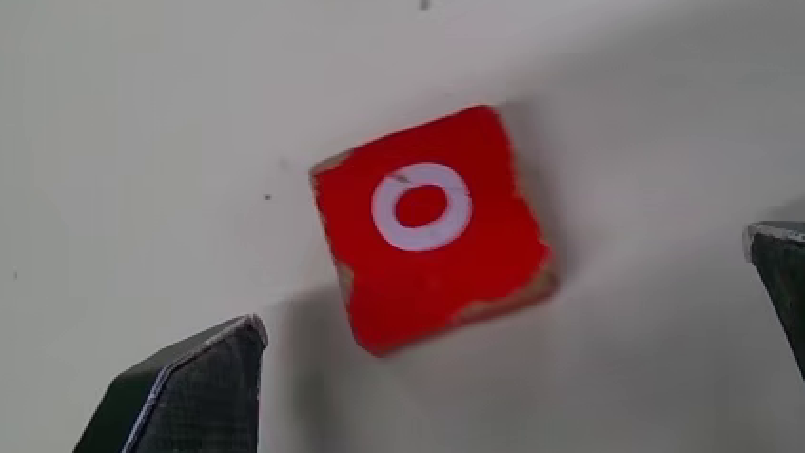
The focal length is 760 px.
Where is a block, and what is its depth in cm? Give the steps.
Position in the image: (431, 223)
Endpoints: (398, 132), (462, 323)
Size in the image = √((462 − 398)² + (323 − 132)²) = 201 px
True size ≈ 3.0 cm
Distance = focal length × true size / size in the image = 760 × 3.0 / 201 = 11.3 cm
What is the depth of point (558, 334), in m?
0.11
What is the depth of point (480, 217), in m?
0.11
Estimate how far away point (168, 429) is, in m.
0.07
